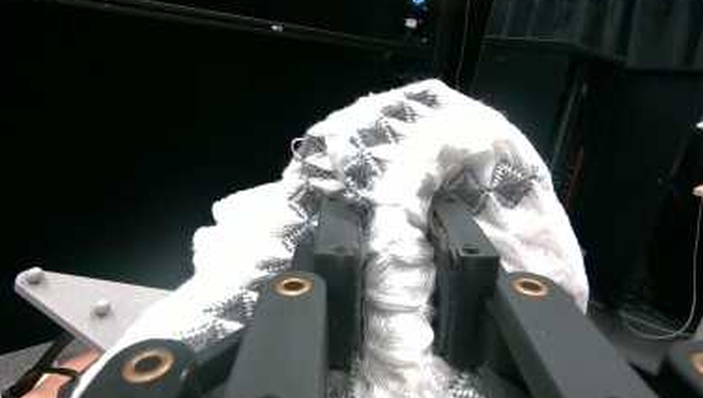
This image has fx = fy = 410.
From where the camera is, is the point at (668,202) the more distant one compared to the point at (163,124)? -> yes
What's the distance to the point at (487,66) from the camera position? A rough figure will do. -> 1.7m or so.
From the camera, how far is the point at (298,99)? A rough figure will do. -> Around 1.4m.
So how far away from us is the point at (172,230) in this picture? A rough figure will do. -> The camera is 1.2m from the point at (172,230).
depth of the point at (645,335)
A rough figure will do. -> I'd say 1.7m.
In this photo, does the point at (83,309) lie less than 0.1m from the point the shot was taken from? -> no
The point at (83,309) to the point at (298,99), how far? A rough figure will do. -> Straight line: 1.3m.
